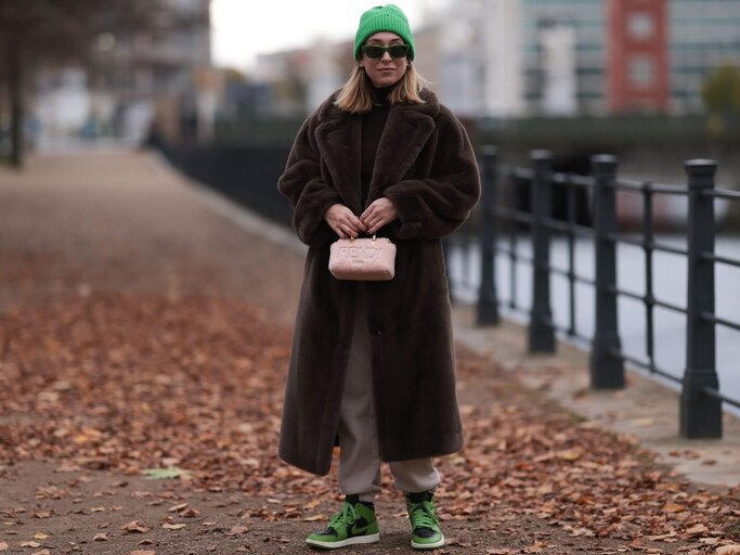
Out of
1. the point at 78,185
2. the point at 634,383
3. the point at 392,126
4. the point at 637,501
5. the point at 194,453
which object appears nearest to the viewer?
the point at 392,126

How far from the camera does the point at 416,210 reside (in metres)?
8.47

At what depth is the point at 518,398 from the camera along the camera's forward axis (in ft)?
50.5

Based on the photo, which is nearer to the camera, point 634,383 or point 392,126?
point 392,126

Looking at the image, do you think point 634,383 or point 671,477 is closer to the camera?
point 671,477

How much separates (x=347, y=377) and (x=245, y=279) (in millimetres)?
20938

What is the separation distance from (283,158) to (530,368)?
2429 centimetres

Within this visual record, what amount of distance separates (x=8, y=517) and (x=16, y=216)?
36.9 m

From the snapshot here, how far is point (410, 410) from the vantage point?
8.66 meters

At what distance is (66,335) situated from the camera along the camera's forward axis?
20.3 meters

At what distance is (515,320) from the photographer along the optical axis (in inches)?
884

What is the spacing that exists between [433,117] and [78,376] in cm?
849

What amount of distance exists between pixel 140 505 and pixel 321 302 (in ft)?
6.33

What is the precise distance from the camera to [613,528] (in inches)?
364

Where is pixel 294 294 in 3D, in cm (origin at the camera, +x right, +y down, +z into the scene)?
(-78, 17, 2691)

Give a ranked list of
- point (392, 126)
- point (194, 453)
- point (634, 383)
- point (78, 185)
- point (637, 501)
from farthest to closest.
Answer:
point (78, 185)
point (634, 383)
point (194, 453)
point (637, 501)
point (392, 126)

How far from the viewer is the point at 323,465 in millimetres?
8640

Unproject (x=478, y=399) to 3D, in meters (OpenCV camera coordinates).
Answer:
(0.64, 0.71, 15.43)

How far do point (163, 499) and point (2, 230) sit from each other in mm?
30032

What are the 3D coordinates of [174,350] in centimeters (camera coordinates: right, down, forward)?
(-142, 53, 1921)

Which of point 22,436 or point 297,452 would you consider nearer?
point 297,452

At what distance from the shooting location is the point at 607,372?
50.0 ft

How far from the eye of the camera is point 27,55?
7475 cm
